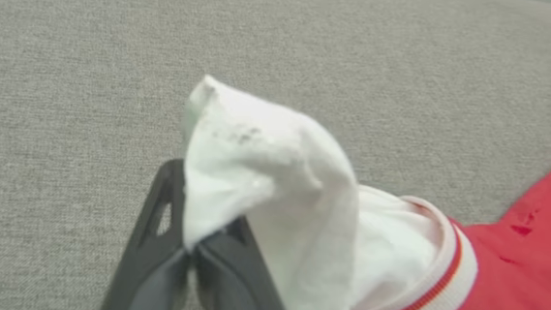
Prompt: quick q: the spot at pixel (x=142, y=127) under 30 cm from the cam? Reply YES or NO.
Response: YES

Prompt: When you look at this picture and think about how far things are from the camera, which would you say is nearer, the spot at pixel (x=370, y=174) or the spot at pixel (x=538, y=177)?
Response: the spot at pixel (x=370, y=174)

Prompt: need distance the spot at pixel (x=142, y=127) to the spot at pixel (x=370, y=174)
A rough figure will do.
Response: 11 cm

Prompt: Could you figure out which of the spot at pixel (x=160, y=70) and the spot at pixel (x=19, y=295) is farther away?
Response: the spot at pixel (x=160, y=70)

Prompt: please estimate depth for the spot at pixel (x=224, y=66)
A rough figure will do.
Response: 26 cm

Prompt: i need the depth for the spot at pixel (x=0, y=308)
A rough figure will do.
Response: 14 cm

